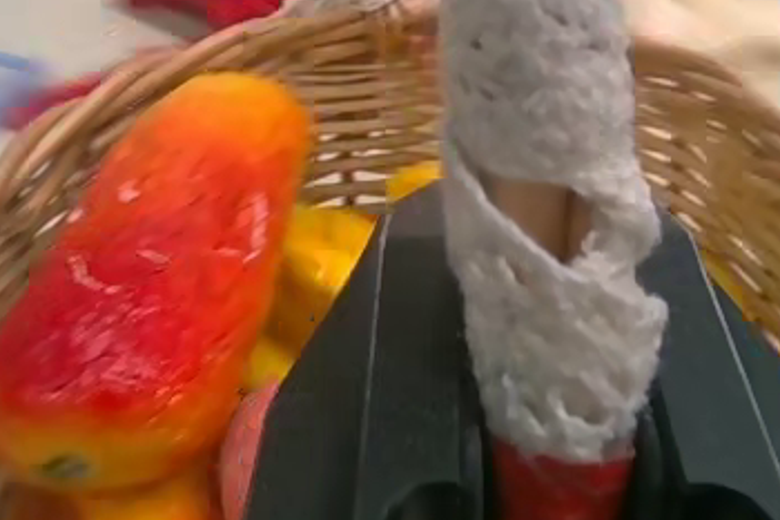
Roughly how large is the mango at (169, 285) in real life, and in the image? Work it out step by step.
True span ≈ 10.7 cm
Endpoints: (43, 486), (291, 94)
Apparent span = √((291 - 43)² + (486 - 94)²) = 464 px
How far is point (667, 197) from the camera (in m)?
0.26
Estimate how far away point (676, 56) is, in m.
0.24
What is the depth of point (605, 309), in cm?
5.7
